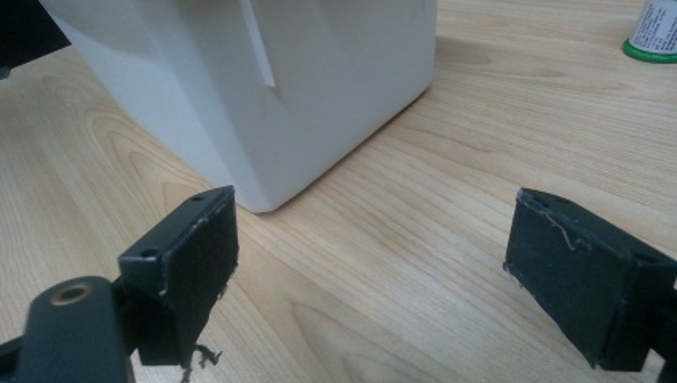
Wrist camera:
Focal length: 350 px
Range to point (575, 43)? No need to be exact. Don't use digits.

Two hundred fifty-three millimetres.

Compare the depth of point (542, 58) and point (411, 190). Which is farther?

Point (542, 58).

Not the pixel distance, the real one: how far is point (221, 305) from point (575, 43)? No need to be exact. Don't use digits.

Two hundred ninety-four millimetres.

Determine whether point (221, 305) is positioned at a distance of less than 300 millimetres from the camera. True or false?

True.

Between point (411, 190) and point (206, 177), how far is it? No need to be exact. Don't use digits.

One hundred twenty-two millimetres.

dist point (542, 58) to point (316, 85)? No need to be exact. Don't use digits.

One hundred eighty-four millimetres.

